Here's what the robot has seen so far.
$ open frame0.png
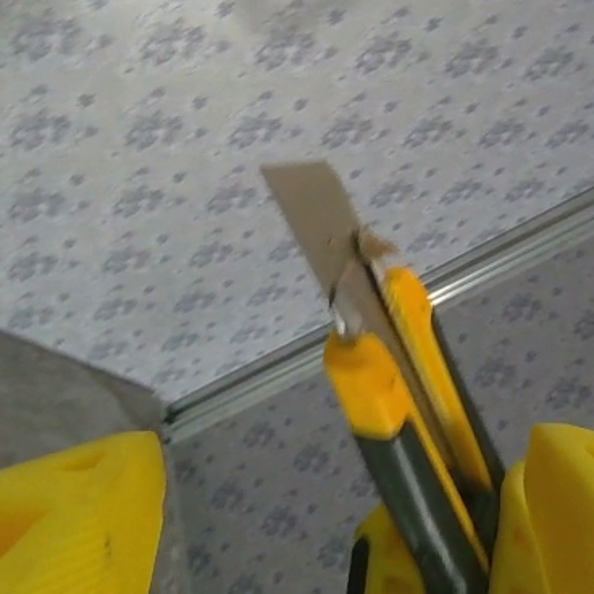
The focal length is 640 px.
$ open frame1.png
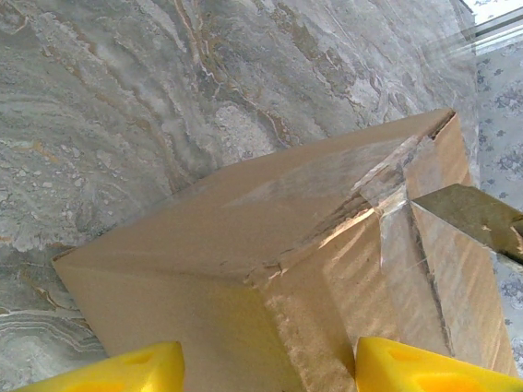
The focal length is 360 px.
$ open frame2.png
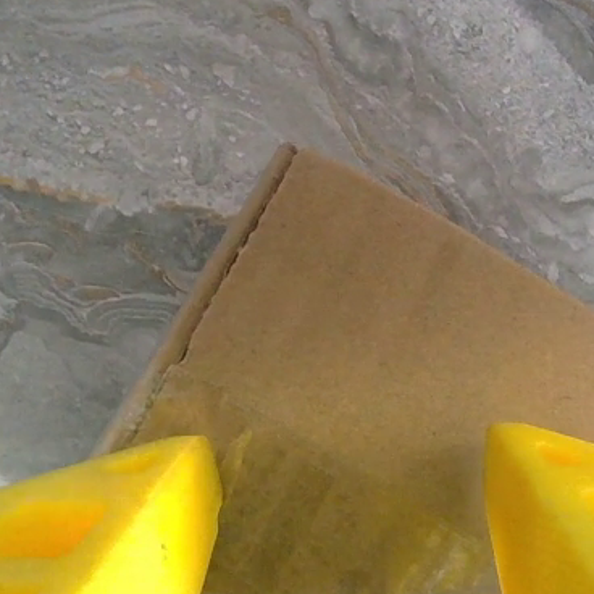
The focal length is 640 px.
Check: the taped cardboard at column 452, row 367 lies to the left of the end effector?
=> no
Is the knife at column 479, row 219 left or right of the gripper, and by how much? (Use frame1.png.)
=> 2.2 in to the right
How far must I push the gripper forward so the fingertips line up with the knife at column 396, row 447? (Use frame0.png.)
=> 1.0 in
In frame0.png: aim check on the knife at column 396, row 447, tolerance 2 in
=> yes
